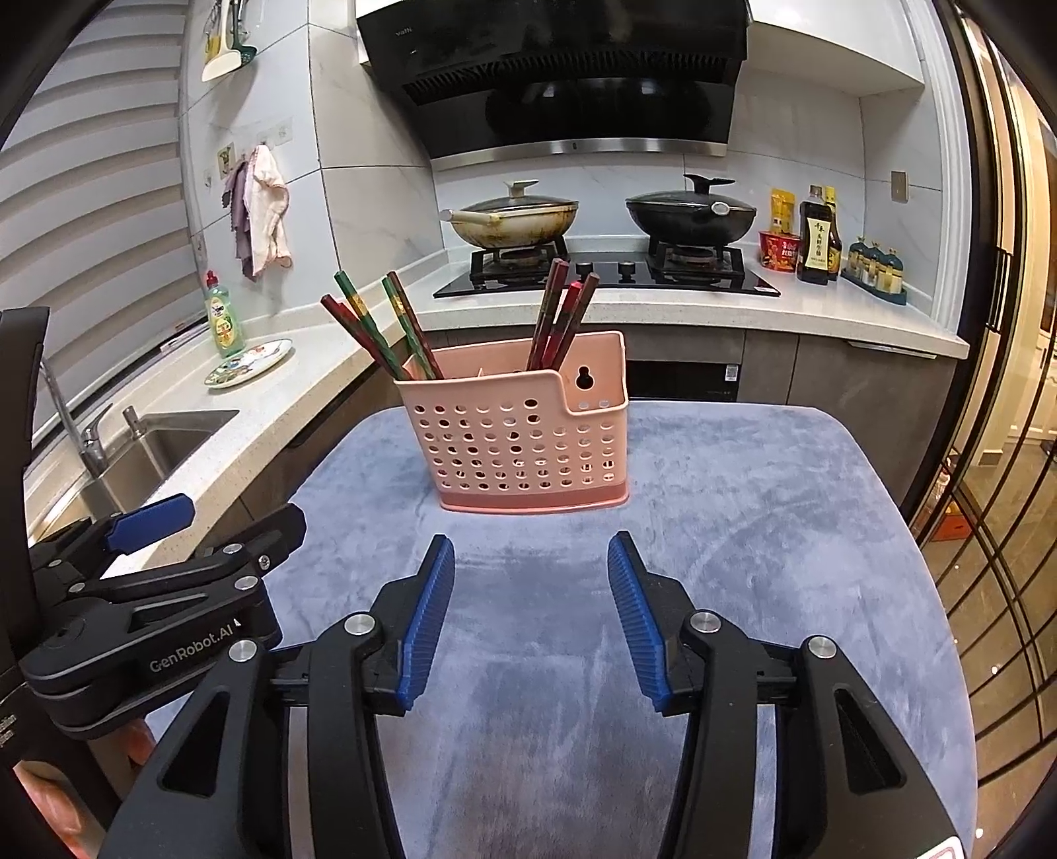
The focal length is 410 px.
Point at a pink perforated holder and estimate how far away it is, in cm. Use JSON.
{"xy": [508, 439], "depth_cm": 33.3}
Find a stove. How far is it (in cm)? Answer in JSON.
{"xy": [666, 266], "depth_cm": 86.9}
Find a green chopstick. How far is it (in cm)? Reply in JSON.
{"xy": [361, 311], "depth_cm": 27.2}
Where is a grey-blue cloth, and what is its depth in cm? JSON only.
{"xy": [534, 746], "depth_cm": 20.2}
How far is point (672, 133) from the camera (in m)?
0.84
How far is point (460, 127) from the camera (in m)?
0.90
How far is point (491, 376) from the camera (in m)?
0.30
